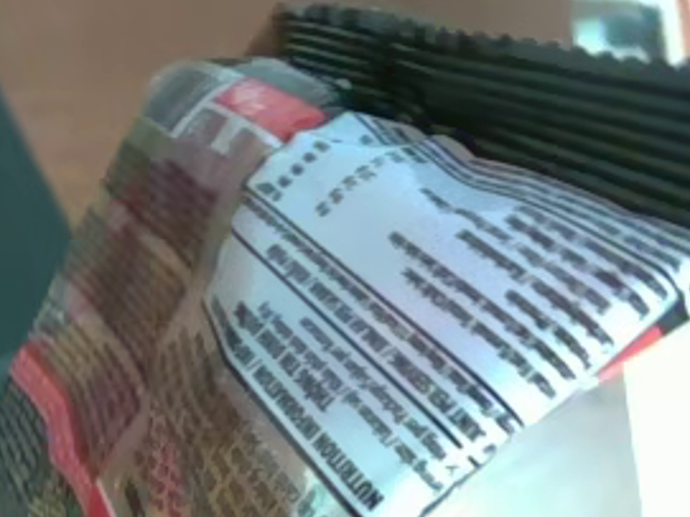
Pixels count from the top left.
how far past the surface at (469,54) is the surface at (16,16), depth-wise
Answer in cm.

30.5 centimeters

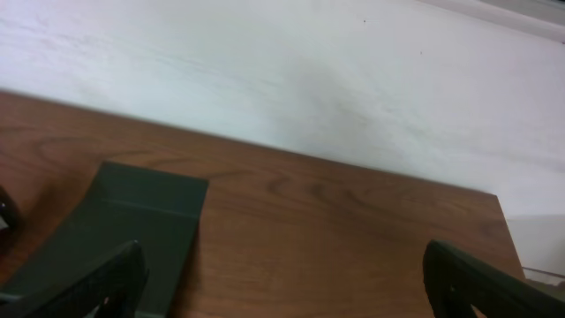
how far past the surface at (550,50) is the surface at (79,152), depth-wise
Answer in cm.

11.0 centimeters

